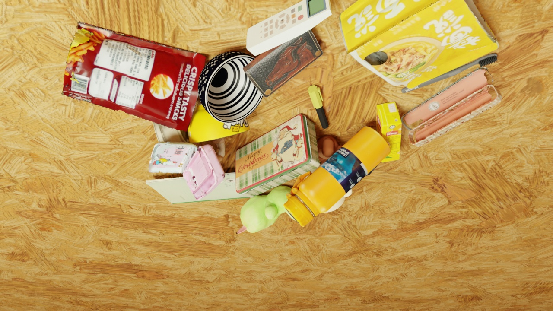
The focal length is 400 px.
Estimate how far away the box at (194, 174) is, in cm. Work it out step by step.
Edges: (155, 190), (215, 150)
True size ≈ 14.1 cm
Apparent size = sqrt((215 - 155)^2 + (190 - 150)^2) = 72 px
Depth = focal length * true size / apparent size = 400 * 14.1 / 72 = 78.3 cm
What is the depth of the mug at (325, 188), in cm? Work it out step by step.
Edges: (306, 177), (332, 208)
True size ≈ 9.8 cm
Apparent size = sqrt((332 - 306)^2 + (208 - 177)^2) = 40 px
Depth = focal length * true size / apparent size = 400 * 9.8 / 40 = 98.0 cm
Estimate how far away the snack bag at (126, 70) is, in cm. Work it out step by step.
Edges: (66, 61), (197, 95)
True size ≈ 22.4 cm
Apparent size = sqrt((197 - 66)^2 + (95 - 61)^2) = 135 px
Depth = focal length * true size / apparent size = 400 * 22.4 / 135 = 66.4 cm
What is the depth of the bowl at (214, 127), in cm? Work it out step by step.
Edges: (188, 128), (249, 128)
True size ≈ 11.7 cm
Apparent size = 249 - 188 = 61 px
Depth = focal length * true size / apparent size = 400 * 11.7 / 61 = 76.7 cm
